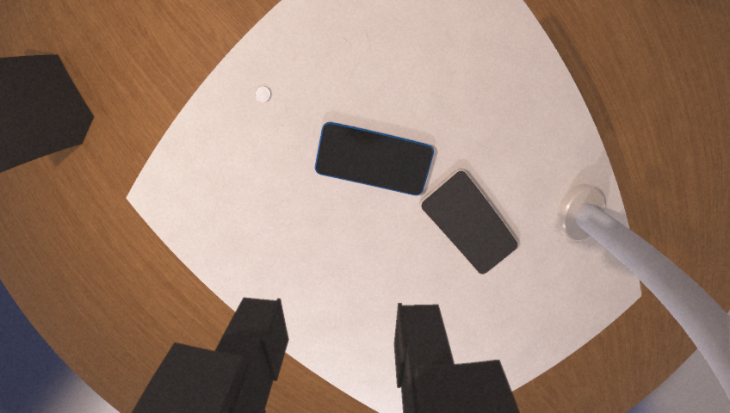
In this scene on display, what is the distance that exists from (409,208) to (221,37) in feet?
3.451

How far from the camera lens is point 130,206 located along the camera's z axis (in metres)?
1.205

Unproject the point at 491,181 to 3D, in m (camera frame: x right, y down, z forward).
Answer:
(0.172, -0.034, 0.379)

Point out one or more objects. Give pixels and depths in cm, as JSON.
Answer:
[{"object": "phone", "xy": [373, 158], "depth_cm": 36.5}, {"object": "coin", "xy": [262, 94], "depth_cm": 34.3}]

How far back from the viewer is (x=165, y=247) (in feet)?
4.194

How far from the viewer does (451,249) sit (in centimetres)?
41.7

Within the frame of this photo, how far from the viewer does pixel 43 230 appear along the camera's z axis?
1299 mm

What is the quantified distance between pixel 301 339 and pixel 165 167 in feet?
1.203

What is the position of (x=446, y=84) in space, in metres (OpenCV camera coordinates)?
(0.100, -0.149, 0.337)

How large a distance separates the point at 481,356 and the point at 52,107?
1.869 m

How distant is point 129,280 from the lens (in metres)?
1.378

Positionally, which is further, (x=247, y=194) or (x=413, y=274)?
(x=413, y=274)

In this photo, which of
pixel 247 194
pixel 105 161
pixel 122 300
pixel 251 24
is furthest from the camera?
pixel 122 300

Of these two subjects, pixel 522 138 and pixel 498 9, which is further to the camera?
pixel 522 138

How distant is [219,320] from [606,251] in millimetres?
1691

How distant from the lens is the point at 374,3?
30.3 centimetres

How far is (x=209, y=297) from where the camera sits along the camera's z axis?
137.6cm

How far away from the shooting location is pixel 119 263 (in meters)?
1.339
